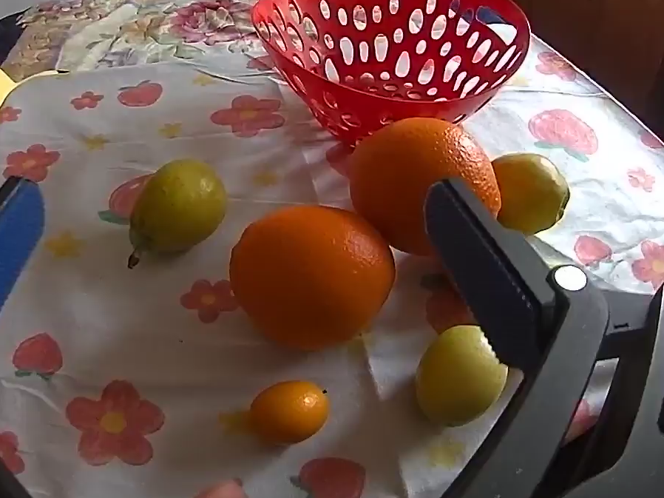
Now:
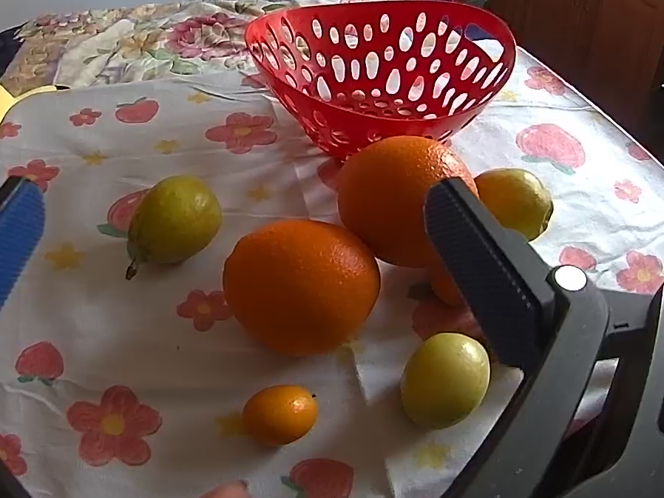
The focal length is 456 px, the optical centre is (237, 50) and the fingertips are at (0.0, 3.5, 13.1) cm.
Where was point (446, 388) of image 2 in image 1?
[464, 383]
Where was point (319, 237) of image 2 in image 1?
[331, 224]
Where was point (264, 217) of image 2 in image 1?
[272, 203]
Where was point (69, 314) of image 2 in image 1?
[69, 304]
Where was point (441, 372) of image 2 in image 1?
[457, 366]
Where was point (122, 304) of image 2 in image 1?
[124, 294]
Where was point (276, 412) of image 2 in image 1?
[285, 409]
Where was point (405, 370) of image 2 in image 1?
[420, 364]
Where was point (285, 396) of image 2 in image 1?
[294, 392]
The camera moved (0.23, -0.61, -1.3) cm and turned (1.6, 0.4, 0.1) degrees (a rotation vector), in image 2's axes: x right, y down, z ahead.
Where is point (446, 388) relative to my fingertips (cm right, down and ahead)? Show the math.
Same point in image 1: (464, 383)
Lens distortion: too large to triangulate
Estimated depth ≈ 15.7 cm
Right of the camera ≈ 10.2 cm
Down from the camera ≈ 16.4 cm
Offset = (right, down, depth) - fingertips = (10.2, 16.4, 15.7) - (0.0, 3.5, 13.1) = (10.2, 12.9, 2.6) cm
If I closed now, would that point be between the fingertips? no
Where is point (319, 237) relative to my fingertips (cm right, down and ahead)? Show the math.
Same point in image 1: (331, 224)
Lens distortion: large, but it has little effect on this depth
Corrected for the turn = (331, 224) rotated by (-1.6, -0.4, -0.1) degrees = (329, 238)
Shift in x = 329 - 319 = 10 px
Pixels from centre = 329 - 237 = 92 px
Depth = (focal length × move right - pixels from centre × move ahead) / shift = (456 × 0.23 - 92 × (-1.3)) / 10 = (104.88 - (-119.6)) / 10 = 224.48 / 10 = 22.4 cm
Right of the camera ≈ 4.4 cm
Down from the camera ≈ 10.0 cm
Offset = (right, down, depth) - fingertips = (4.4, 10.0, 22.4) - (0.0, 3.5, 13.1) = (4.4, 6.5, 9.3) cm
If I closed now, would that point be between the fingertips? no
